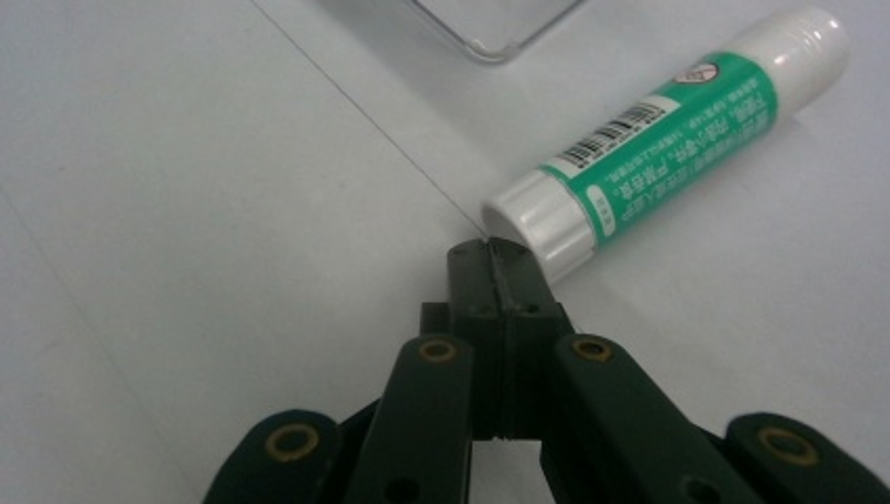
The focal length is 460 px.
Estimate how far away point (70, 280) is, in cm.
12.0
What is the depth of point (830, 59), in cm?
11.7
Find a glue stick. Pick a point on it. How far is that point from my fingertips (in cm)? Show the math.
Where the fingertips would meet: pixel (479, 286), depth ≈ 11.2 cm
Glue stick: pixel (582, 198), depth ≈ 10.5 cm
Forward = object depth − fingertip depth = 10.5 − 11.2 = -0.7 cm
Right of the fingertips ≈ 2.3 cm
Down from the fingertips ≈ -2.1 cm
Straight-line distance = √(forward² + right² + down²) = √((-0.7)² + 2.3² + (-2.1)²) = 3.2 cm
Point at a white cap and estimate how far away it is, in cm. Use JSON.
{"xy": [796, 43], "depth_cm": 11.5}
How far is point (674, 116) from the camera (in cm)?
10.9
